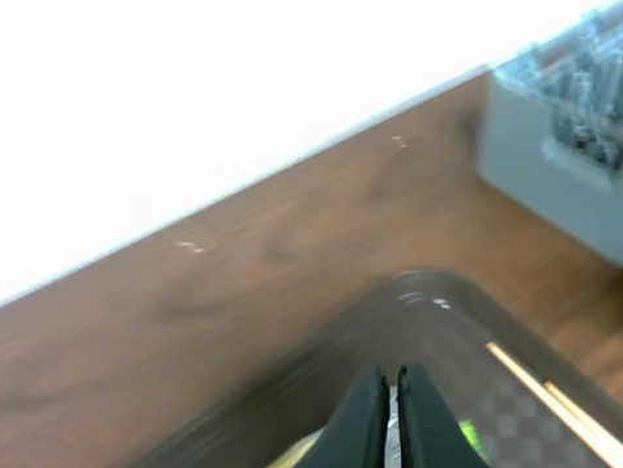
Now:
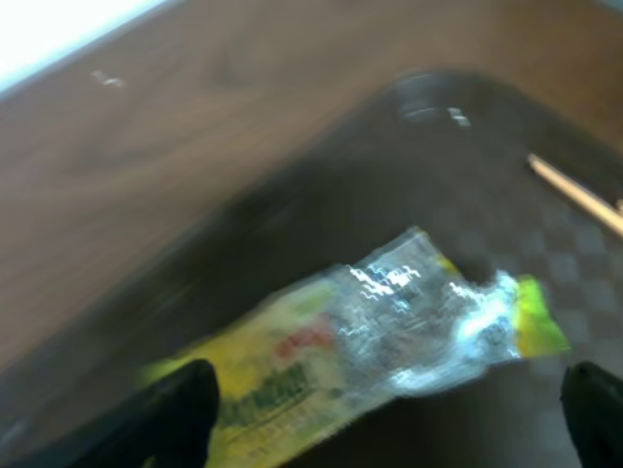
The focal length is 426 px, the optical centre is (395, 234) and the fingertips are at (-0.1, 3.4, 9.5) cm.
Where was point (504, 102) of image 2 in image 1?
[474, 298]
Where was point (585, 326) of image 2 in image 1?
out of view
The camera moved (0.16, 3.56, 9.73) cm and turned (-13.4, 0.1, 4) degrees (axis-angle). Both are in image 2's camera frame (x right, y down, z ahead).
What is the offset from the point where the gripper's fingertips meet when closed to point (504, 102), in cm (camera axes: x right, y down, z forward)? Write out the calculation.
Same point in image 1: (474, 298)
Lens distortion: small
Without the rotation = (474, 298) rotated by (13.4, -0.1, -4) degrees = (474, 192)
Shift in y = 192 - 102 = 90 px
Pixels from centre = 192 - 234 = -42 px
Depth = (focal length × move down - pixels from centre × move ahead) / shift = (426 × 3.56 - (-42) × 9.73) / 90 = (1516.56 - (-408.66)) / 90 = 1925.22 / 90 = 21.4 cm
Right of the camera = (x - centre x) × depth / focal length = (504 - 395) × 21.4 / 426 = 5.5 cm
Down from the camera = (y - centre y) × depth / focal length = (102 - 234) × 21.4 / 426 = -6.6 cm
From the fingertips = (right, down, depth) - fingertips = (5.5, -6.6, 21.4) - (-0.1, 3.4, 9.5) = (5.6, -10.0, 11.9) cm
Is that point where the fingertips would close? no
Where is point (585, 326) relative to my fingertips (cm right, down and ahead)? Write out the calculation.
Same point in image 1: out of view, so can't triangulate
Depth by eye ≈ 16.8 cm
Right of the camera = (x - centre x) × depth / focal length = (585 - 395) × 16.8 / 426 = 7.5 cm
Down from the camera = (y - centre y) × depth / focal length = (326 - 234) × 16.8 / 426 = 3.6 cm
From the fingertips = (right, down, depth) - fingertips = (7.5, 3.6, 16.8) - (-0.1, 3.4, 9.5) = (7.6, 0.2, 7.3) cm
Is that point where the fingertips would close? no
